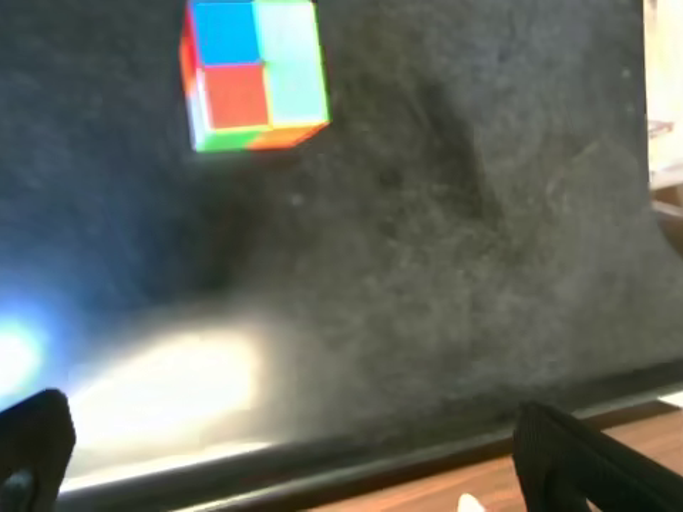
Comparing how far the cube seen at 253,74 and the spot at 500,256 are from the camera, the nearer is the cube seen at 253,74.
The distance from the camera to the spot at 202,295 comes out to 220 mm.
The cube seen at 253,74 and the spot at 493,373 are 214 mm apart.
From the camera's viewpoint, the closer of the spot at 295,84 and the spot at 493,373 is the spot at 295,84.
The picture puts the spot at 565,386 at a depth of 305 mm.
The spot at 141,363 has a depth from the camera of 211 mm.
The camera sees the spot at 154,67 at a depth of 209 mm.
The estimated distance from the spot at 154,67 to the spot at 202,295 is 109 mm.
